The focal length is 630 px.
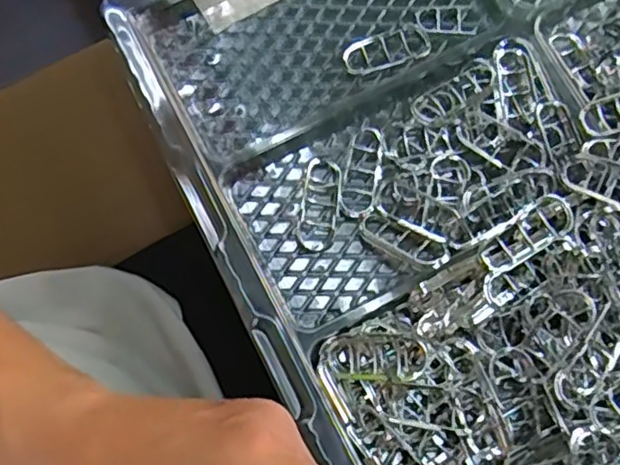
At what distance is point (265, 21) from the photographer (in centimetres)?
38.8

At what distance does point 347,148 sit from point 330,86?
0.04 metres

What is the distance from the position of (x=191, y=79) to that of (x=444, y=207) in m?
0.17

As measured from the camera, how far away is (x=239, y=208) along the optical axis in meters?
0.36

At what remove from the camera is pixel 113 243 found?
1.816 ft

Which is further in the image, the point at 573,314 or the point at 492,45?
the point at 492,45

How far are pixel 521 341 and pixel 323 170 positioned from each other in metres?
0.14

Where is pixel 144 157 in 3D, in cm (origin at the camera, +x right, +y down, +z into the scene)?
(-14.0, -6.4, 54.0)

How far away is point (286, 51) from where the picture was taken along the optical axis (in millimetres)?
381

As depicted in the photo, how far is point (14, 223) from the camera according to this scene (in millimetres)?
539

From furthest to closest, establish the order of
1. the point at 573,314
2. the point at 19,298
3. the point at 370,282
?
the point at 19,298 > the point at 370,282 > the point at 573,314

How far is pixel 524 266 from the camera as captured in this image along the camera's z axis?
1.086 ft

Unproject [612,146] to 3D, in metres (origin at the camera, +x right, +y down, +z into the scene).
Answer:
(0.162, -0.046, 0.336)

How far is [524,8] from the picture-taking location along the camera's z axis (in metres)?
0.39

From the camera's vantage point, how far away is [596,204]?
32.9cm

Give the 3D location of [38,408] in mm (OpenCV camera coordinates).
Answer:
(-106, 69, 251)

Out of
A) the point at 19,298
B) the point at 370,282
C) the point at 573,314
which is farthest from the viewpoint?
the point at 19,298

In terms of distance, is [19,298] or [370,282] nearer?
[370,282]

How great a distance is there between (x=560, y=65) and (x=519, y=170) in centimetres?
7.0

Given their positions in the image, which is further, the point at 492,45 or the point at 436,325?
the point at 492,45

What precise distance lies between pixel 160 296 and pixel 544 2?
32.1cm

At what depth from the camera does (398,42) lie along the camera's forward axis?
381mm

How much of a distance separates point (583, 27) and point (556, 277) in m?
0.16
